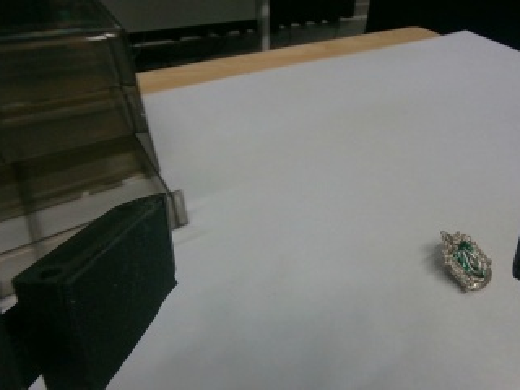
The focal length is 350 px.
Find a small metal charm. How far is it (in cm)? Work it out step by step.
Position in the image: (467, 262)
Opposite edges: (442, 236), (484, 283)
Size in the image = √((484 - 442)² + (283 - 236)²) = 63 px
Physical size ≈ 3.6 cm
Distance = focal length × physical size / size in the image = 350 × 3.6 / 63 = 20.0 cm
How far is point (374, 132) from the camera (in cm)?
32.4
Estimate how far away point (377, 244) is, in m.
0.227
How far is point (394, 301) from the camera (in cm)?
19.7
